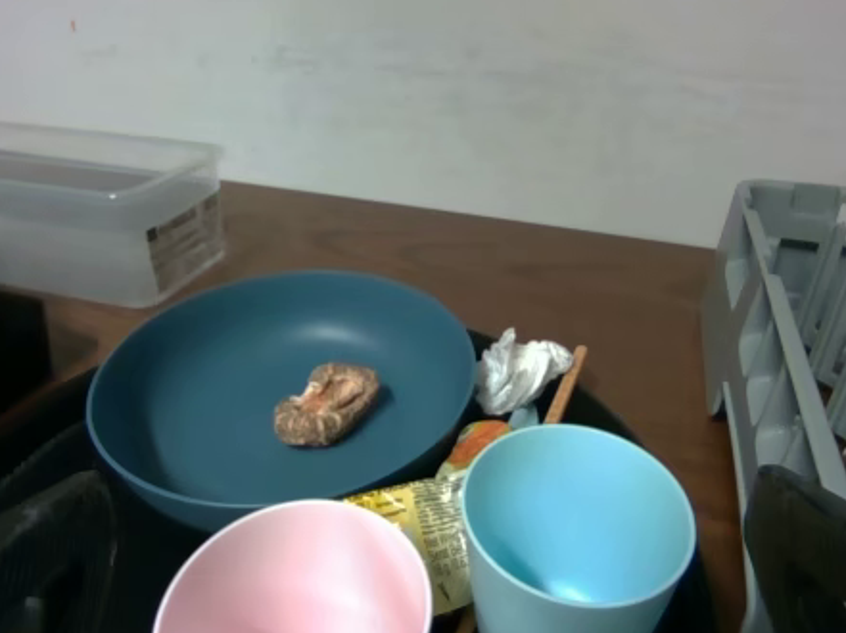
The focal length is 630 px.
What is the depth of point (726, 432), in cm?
36.6
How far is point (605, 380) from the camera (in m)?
0.41
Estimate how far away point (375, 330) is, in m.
0.41
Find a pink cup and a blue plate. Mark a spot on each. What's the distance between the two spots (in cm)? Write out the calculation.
Pink cup: pixel (309, 574), depth: about 21.2 cm
Blue plate: pixel (194, 380), depth: about 37.9 cm
Gap across the image: about 11.1 cm
Depth gap = 37.9 - 21.2 = 16.7 cm
Total distance = sqrt(gap across the image^2 + depth gap^2) = sqrt(11.1^2 + 16.7^2) = 20.1 cm
